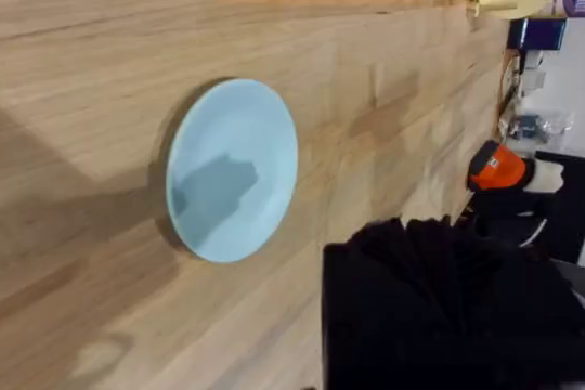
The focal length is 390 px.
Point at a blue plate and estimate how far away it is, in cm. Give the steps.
Location: (232, 171)
Edges: (209, 260), (254, 82)
Apparent size = sqrt((254 - 209)^2 + (260 - 82)^2) = 184 px
Actual size ≈ 11.3 cm
Distance from the camera = focal length * actual size / apparent size = 390 * 11.3 / 184 = 24.0 cm
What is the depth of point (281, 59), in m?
0.27
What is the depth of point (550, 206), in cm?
176.3
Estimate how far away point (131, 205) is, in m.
0.20
